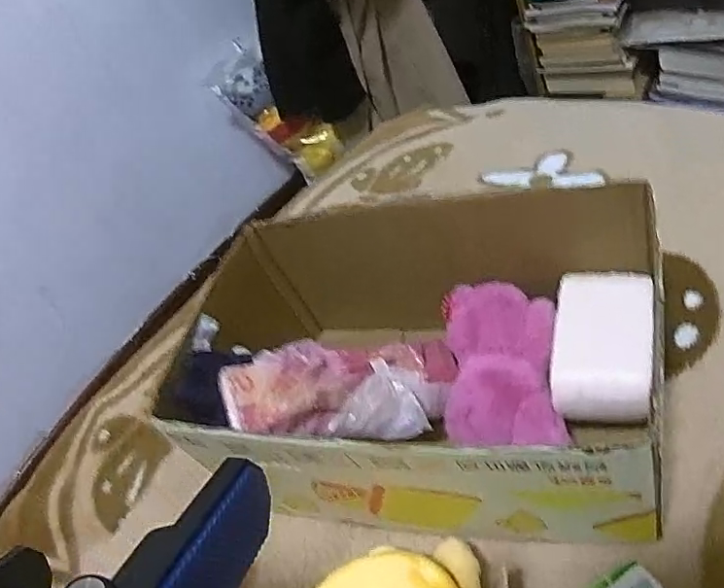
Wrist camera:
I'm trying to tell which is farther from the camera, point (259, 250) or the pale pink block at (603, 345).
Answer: point (259, 250)
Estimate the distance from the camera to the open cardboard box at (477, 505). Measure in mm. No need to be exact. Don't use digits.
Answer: two hundred fifty-two millimetres
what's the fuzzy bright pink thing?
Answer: a plush toy
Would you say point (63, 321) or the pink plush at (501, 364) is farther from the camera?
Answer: point (63, 321)
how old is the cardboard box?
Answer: can't tell from the photo
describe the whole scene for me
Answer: An open cardboard box sits on a tan patterned cover, holding a pink plush, a pale rounded block and some plastic-wrapped items. A plain pale wall is on the left, and stacks of books or papers are at the back right. Part of something yellow and a dark blue gripper-like part show at the bottom edge.
